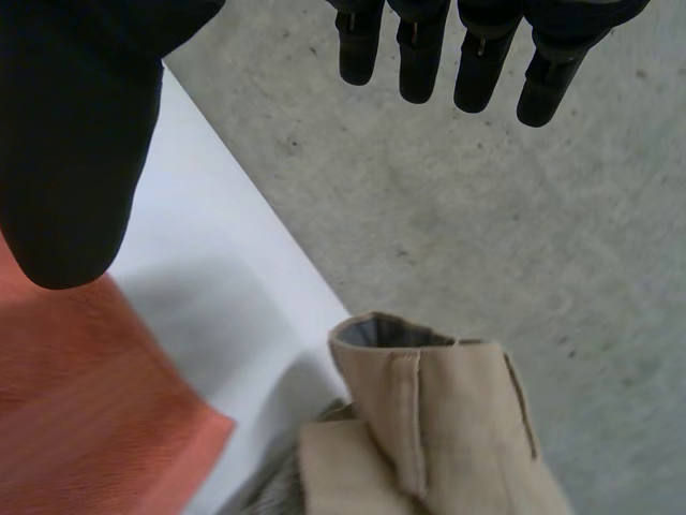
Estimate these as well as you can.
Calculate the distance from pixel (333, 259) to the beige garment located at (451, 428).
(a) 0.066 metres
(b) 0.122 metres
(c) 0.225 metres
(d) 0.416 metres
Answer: d
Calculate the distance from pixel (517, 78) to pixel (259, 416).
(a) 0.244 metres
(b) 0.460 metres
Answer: b
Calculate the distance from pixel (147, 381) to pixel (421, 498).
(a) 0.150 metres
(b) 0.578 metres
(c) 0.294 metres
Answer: a
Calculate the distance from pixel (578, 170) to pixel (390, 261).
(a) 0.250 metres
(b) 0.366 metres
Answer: a
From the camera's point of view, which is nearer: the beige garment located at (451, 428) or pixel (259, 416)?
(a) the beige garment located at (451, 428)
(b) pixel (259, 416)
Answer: a
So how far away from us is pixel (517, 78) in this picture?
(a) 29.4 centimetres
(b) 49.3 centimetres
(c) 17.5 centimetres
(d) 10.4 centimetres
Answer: b
